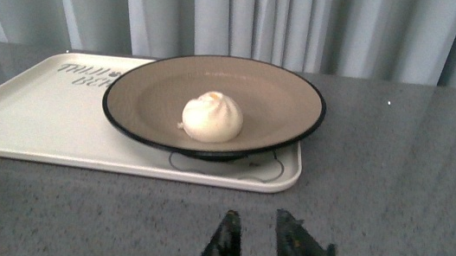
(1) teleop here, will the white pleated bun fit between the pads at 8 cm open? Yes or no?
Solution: yes
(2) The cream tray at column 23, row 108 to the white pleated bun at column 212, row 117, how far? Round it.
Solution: 27 cm
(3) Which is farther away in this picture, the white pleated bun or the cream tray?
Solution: the cream tray
